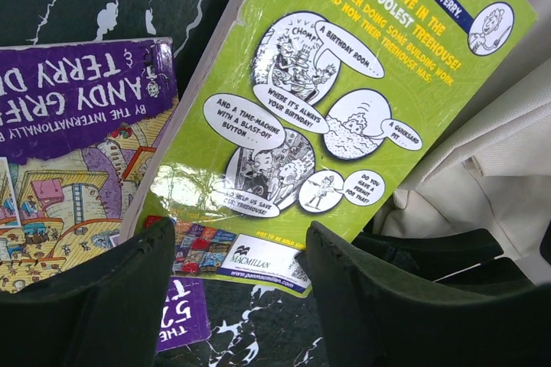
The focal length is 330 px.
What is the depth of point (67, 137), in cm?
15.5
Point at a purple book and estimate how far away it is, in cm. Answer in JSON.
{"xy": [27, 102], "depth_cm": 14.4}
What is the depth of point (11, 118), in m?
0.145
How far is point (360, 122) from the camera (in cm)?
16.4
